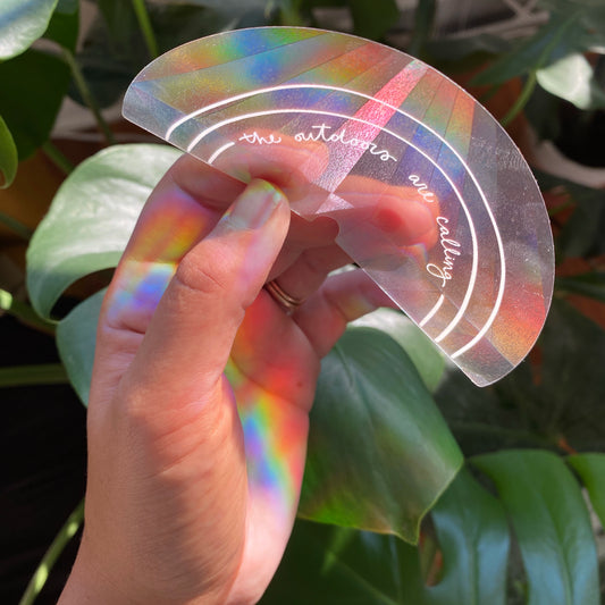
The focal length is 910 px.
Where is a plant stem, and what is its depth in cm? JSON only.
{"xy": [87, 95], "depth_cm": 49.4}
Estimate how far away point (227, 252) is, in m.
0.241
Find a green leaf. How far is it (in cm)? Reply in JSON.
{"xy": [375, 439], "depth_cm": 33.2}
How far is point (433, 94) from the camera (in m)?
0.261
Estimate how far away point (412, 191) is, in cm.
27.2
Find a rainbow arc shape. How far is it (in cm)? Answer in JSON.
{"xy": [372, 174], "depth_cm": 27.1}
